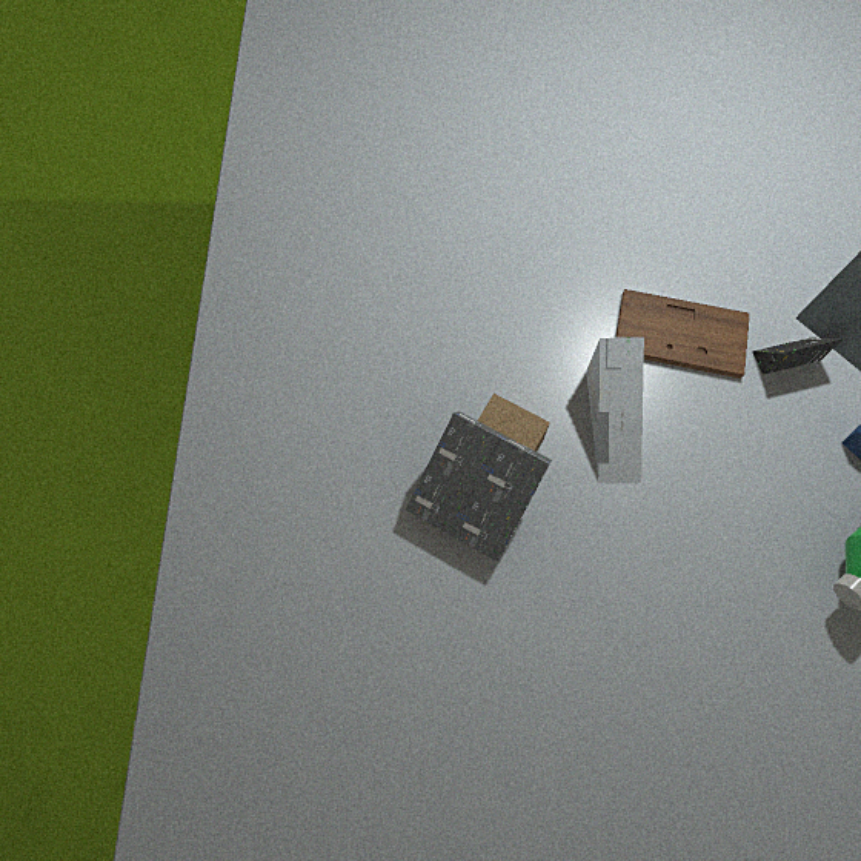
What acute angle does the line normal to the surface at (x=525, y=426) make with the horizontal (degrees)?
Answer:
90 deg
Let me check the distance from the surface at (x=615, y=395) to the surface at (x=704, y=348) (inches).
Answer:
5.2 in
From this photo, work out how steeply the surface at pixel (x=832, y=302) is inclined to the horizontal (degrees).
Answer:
51 deg
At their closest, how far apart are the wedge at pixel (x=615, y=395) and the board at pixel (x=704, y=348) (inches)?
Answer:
0.6 in
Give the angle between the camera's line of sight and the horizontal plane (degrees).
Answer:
68 deg
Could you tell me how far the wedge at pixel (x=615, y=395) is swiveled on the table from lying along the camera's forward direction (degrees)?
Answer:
1 deg
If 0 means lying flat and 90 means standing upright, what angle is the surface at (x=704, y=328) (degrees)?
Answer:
0 deg
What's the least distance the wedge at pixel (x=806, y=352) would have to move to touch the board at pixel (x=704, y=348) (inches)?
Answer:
0.3 in
